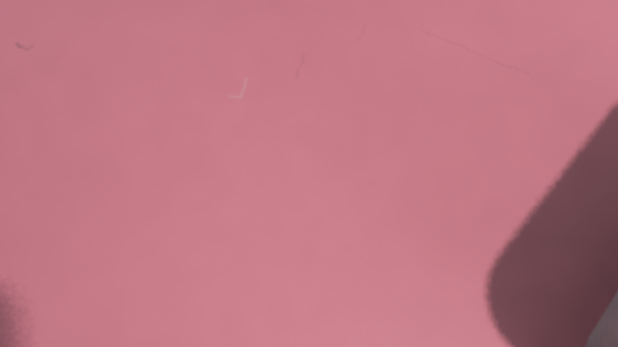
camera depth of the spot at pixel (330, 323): 19.6 centimeters.
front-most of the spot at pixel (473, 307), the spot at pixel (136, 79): The spot at pixel (473, 307).
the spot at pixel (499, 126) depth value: 23.3 centimeters.
